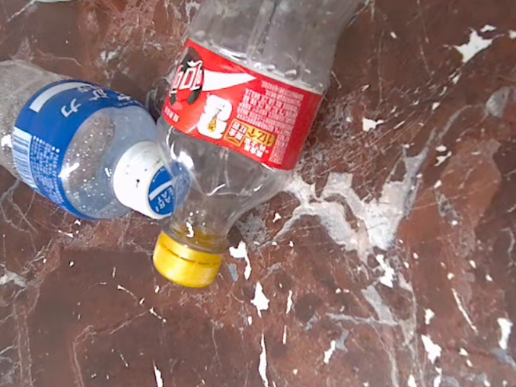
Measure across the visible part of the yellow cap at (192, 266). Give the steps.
Actual size ≈ 2.8 cm
Opposite edges: (154, 251), (215, 276)
Size in pixels = √((215 - 154)² + (276 - 251)²) = 66 px
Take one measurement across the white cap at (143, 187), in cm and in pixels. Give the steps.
Actual size ≈ 3.2 cm
Opposite edges: (129, 148), (155, 218)
Size in pixels = √((155 - 129)² + (218 - 148)²) = 75 px
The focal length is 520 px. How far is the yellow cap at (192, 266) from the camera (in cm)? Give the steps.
Distance = focal length · actual size / size in pixels = 520 · 2.8 / 66 = 22.1 cm
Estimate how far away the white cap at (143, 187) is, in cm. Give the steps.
Distance = focal length · actual size / size in pixels = 520 · 3.2 / 75 = 22.2 cm
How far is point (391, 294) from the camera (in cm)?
21.0
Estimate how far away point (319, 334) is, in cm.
22.8
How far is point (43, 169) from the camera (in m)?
0.250
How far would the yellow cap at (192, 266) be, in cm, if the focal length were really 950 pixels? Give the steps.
Distance = focal length · actual size / size in pixels = 950 · 2.8 / 66 = 40.3 cm
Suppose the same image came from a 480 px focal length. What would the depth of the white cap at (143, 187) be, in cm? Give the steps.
Distance = focal length · actual size / size in pixels = 480 · 3.2 / 75 = 20.5 cm
